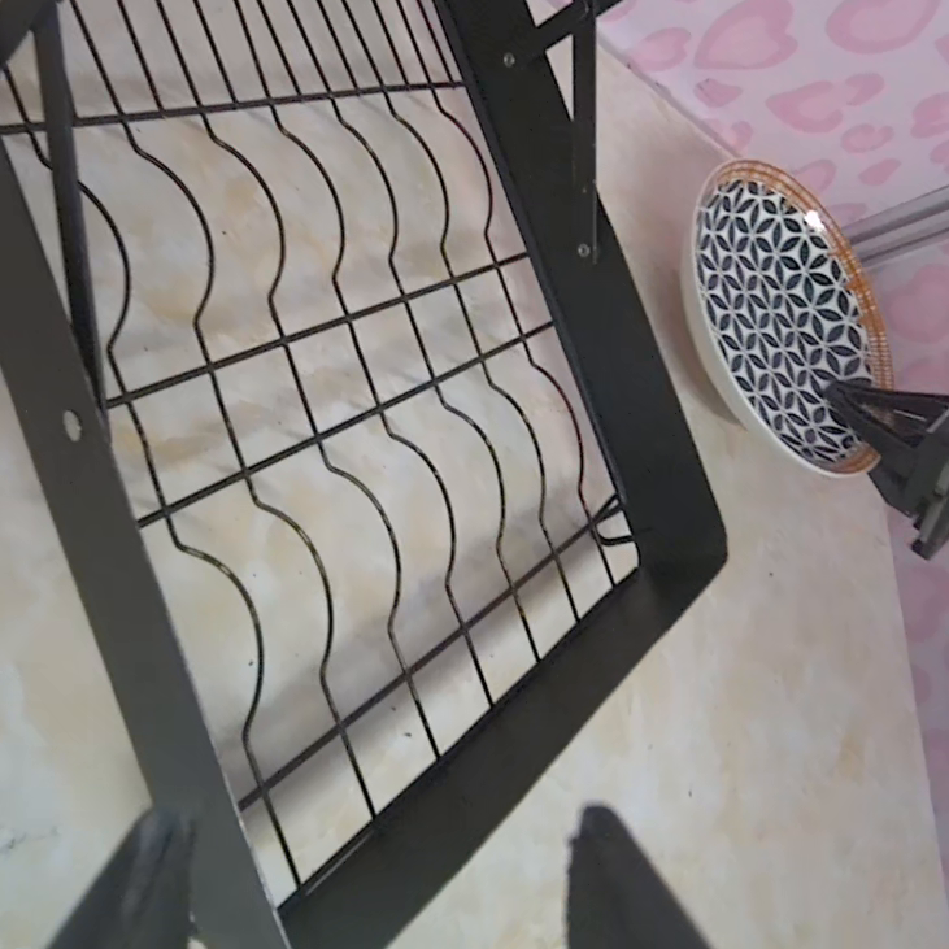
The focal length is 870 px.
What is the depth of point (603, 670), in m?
0.357
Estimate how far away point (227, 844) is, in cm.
22.6
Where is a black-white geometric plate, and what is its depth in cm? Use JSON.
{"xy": [782, 304], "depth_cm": 61.7}
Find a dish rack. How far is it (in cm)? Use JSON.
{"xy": [348, 412], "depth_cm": 35.9}
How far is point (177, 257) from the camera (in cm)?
32.6
